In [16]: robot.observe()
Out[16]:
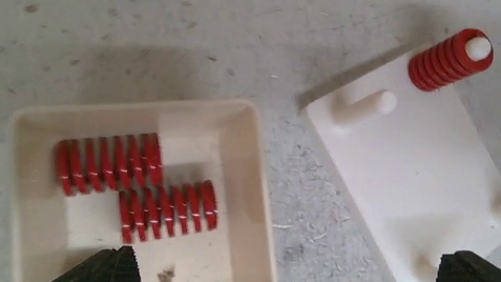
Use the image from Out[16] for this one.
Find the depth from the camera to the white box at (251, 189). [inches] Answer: Approximately 8.3 inches.
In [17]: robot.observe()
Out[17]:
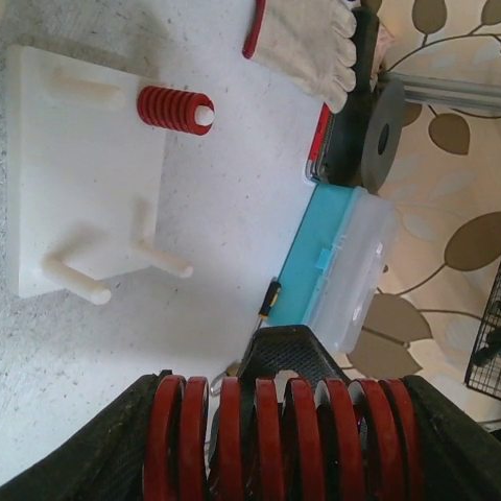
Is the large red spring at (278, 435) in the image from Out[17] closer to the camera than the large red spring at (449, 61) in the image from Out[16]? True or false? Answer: True.
